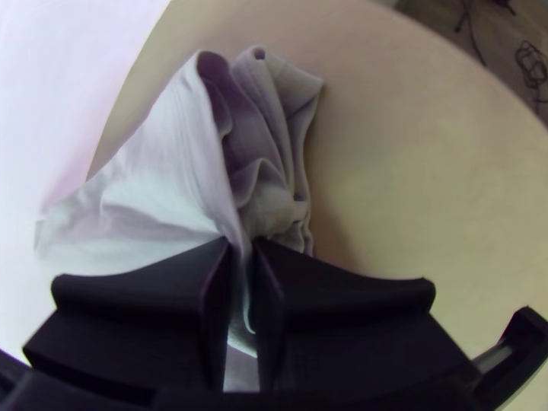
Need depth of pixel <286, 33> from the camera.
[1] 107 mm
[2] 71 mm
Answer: [1] 107 mm
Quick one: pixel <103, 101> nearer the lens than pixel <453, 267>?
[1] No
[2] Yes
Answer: [1] No
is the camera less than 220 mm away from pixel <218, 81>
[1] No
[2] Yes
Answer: [2] Yes
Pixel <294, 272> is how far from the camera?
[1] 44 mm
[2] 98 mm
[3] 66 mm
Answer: [3] 66 mm
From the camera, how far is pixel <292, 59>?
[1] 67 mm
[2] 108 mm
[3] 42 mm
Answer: [2] 108 mm
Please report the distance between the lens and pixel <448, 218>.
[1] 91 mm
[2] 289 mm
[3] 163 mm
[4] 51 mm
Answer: [1] 91 mm
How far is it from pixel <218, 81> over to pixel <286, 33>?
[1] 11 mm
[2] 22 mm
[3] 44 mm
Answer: [3] 44 mm
